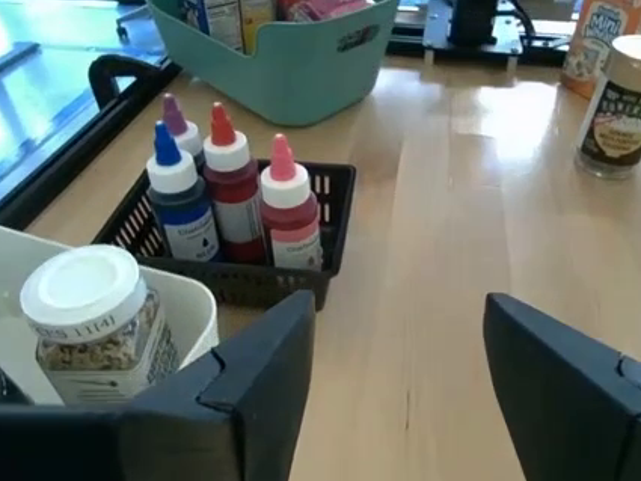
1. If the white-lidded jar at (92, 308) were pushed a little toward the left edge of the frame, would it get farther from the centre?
yes
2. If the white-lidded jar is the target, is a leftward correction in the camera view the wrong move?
no
